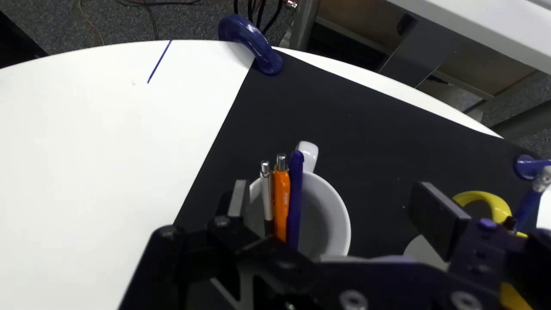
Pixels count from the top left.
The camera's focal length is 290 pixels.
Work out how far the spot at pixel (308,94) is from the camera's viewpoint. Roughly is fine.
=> 36 centimetres
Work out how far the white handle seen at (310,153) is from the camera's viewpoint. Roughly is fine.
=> 25 centimetres
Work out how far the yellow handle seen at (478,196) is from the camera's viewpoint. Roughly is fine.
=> 27 centimetres
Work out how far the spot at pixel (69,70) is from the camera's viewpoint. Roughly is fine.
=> 35 centimetres
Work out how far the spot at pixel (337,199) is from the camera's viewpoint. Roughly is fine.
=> 22 centimetres
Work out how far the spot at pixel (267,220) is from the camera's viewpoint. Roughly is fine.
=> 24 centimetres
